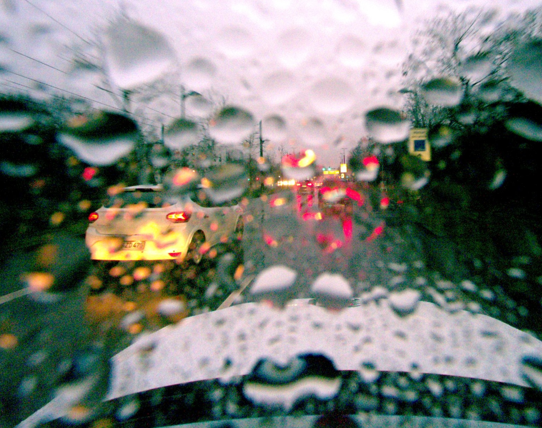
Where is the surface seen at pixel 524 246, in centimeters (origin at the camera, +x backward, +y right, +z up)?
(-523, 471, -63)

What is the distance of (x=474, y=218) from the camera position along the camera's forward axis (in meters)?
8.82

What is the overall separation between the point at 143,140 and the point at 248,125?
11.1 metres

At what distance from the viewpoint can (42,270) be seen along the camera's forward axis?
16.8 ft

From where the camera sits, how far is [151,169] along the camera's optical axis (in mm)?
5179

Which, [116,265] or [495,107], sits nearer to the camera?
[116,265]

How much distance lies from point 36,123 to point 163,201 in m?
7.34

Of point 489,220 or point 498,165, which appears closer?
point 489,220

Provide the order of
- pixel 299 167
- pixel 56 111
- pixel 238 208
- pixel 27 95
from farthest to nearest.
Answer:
1. pixel 299 167
2. pixel 56 111
3. pixel 27 95
4. pixel 238 208

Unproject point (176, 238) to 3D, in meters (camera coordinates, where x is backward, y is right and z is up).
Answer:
(-5.17, -1.35, -0.34)

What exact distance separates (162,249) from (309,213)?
1148 centimetres

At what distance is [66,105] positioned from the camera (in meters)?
24.8

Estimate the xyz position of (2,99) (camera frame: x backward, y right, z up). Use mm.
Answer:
(-9639, -7003, 3098)

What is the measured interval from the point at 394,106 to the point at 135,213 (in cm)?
1426

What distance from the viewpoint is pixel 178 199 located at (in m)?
5.36

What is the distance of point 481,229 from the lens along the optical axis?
23.6ft

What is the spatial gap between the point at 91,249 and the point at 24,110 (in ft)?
24.1

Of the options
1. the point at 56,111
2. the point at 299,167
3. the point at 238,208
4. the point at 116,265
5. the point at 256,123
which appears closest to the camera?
the point at 116,265

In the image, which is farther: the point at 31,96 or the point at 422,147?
the point at 422,147

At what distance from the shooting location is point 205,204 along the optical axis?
627 cm

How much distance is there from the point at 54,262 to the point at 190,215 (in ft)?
5.97

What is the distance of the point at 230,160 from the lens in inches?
2512

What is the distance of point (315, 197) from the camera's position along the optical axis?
15993 mm
